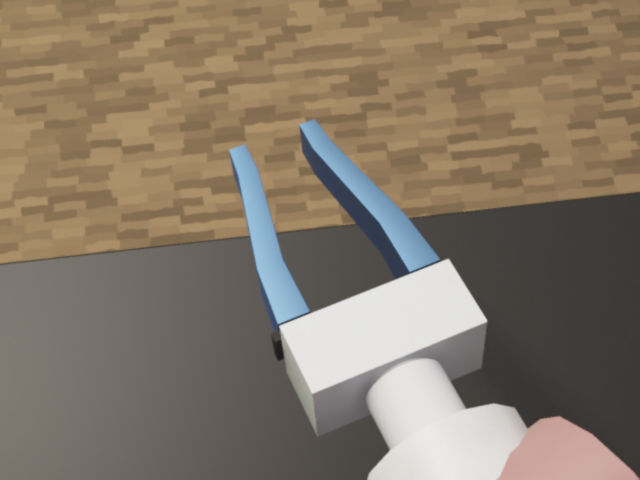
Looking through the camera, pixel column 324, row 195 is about 1.67m away.
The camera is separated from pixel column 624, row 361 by 0.80m.
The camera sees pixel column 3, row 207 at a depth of 1.65m.
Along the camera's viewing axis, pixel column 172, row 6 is 1.79m out.
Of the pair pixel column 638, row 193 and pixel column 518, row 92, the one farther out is pixel column 518, row 92.
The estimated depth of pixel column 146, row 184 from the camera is 1.67m.
